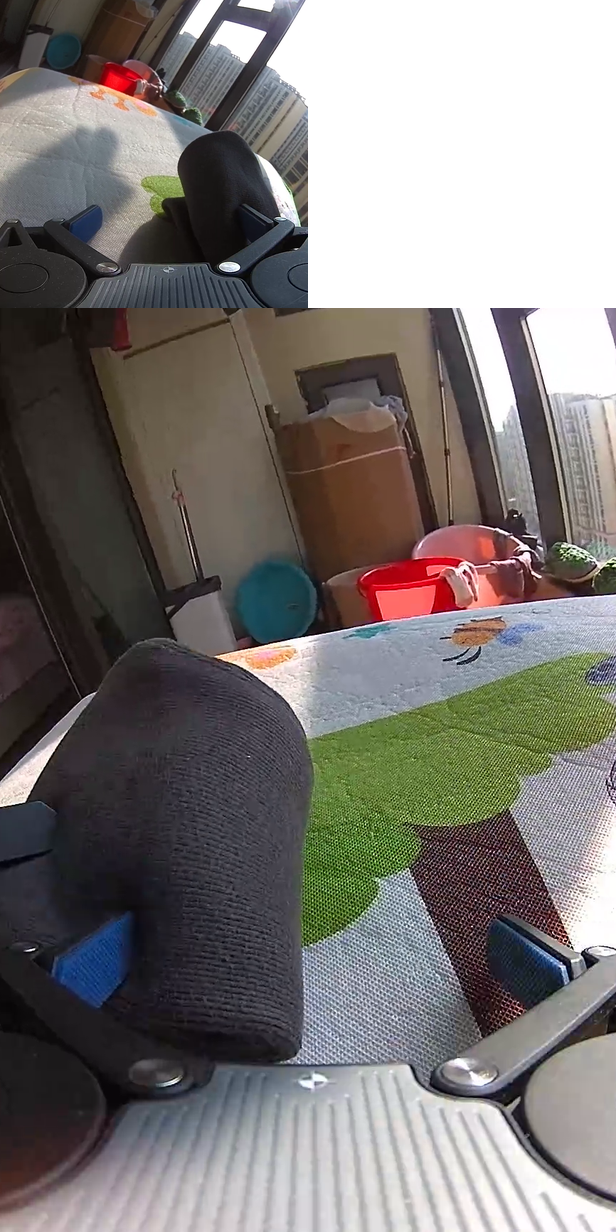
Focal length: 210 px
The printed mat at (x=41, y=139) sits 7 in from the camera.
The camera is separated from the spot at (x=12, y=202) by 5 in.
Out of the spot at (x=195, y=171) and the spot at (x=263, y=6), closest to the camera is the spot at (x=195, y=171).
